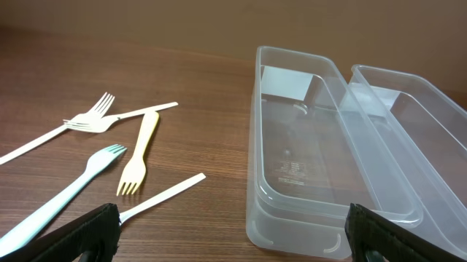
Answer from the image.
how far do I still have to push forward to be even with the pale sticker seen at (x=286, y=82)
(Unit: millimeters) 364 mm
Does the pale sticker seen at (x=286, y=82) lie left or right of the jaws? right
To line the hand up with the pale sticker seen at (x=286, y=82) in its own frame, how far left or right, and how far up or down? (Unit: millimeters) 97 mm right, 39 mm down
